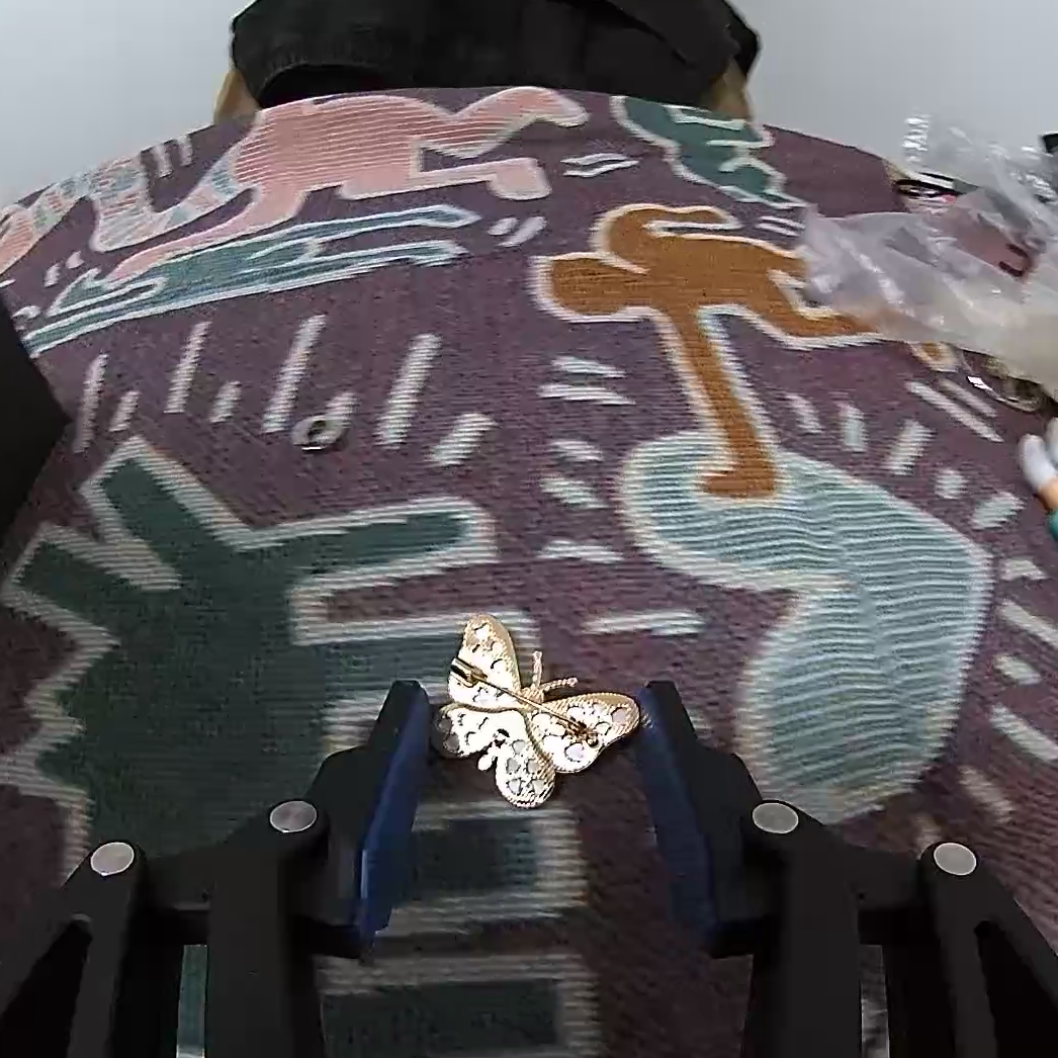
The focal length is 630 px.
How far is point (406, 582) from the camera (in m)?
0.15
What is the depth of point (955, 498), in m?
0.17
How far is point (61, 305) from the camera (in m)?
0.24
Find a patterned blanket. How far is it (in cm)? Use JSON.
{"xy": [596, 414], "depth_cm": 18.2}
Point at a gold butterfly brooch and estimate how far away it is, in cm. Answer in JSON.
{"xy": [533, 738], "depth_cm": 11.9}
